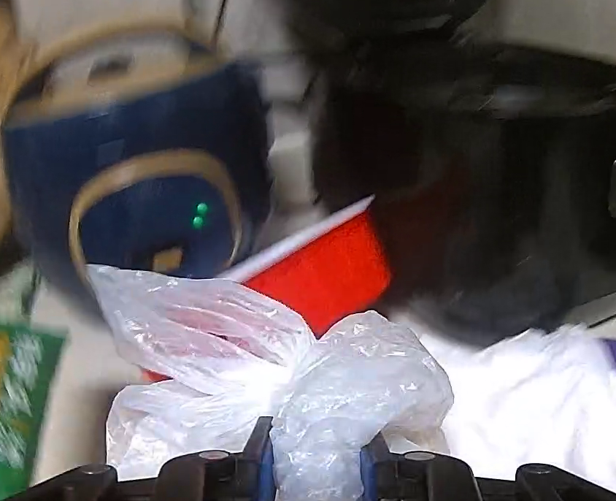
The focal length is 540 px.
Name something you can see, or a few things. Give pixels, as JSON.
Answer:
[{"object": "clear plastic bag", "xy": [285, 385]}]

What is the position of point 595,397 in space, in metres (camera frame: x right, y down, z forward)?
(0.142, 0.070, 0.236)

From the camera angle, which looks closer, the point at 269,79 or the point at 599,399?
the point at 599,399

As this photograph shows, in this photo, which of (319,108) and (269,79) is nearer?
(319,108)

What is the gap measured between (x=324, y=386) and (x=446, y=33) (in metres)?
0.490

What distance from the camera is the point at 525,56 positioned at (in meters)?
0.465

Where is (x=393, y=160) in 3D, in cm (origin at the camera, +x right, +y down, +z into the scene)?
(5.3, -5.7, 33.8)

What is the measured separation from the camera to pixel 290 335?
15.7 cm

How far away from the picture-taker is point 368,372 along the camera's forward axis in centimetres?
13.7

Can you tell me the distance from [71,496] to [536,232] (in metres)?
0.277

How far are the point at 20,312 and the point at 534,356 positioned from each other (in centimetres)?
42.5

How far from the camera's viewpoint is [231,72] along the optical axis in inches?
15.20

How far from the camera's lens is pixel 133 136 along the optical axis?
0.334m

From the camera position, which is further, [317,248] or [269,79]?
[269,79]

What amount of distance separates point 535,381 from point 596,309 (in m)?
0.103

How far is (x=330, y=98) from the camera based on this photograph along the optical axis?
40.7 centimetres

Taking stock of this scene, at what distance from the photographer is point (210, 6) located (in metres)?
0.519

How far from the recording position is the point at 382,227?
36.1 cm
